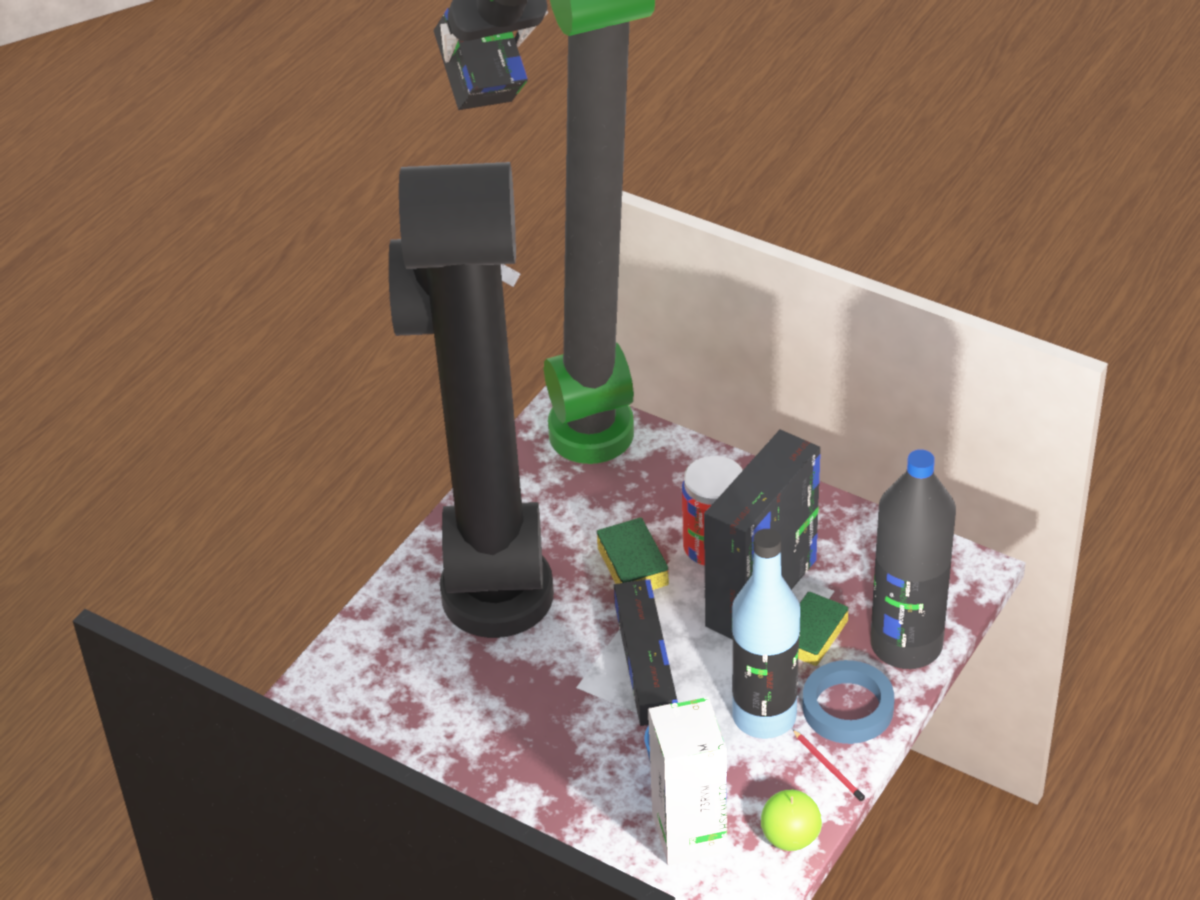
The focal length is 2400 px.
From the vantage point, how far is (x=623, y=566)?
9.710 ft

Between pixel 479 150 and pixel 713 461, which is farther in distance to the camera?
pixel 479 150

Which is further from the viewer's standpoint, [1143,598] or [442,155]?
[442,155]

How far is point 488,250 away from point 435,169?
0.336ft

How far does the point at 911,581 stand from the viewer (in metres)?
2.761

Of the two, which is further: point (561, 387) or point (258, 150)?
point (258, 150)

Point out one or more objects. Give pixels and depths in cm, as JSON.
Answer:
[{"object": "bottle", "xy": [765, 646], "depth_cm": 268.6}, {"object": "box", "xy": [644, 647], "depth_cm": 285.8}]

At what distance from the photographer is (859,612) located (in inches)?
115.61

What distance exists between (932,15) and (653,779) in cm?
273.4

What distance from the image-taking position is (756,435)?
336.2 centimetres

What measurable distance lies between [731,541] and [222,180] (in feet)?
7.188

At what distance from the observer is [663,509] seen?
10.087 feet

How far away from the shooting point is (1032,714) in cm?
341.7

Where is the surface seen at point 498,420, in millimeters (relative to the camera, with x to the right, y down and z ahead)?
(-115, -33, 2708)

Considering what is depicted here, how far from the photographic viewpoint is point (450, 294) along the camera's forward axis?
255.9 cm

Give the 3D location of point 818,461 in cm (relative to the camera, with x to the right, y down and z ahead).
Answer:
(26.2, 1.4, 287.3)

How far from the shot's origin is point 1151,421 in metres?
4.110

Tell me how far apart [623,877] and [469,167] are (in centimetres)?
76.2
